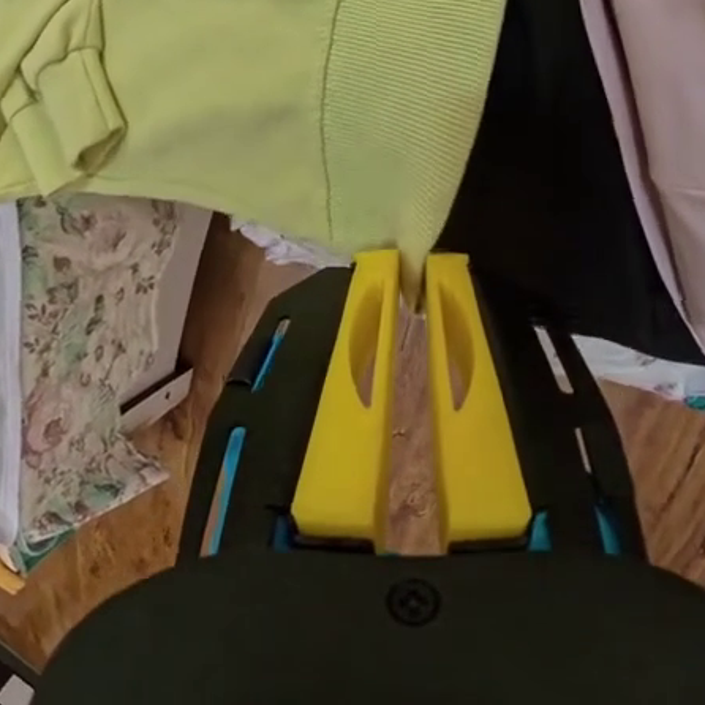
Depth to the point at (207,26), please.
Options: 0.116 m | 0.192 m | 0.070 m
0.192 m
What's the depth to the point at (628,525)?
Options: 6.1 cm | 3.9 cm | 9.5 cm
6.1 cm
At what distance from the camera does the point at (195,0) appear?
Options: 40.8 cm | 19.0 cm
19.0 cm
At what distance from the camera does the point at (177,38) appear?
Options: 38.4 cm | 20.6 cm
20.6 cm
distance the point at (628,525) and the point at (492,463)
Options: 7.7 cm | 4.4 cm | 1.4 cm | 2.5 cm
2.5 cm
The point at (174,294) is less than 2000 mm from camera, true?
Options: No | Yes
Yes
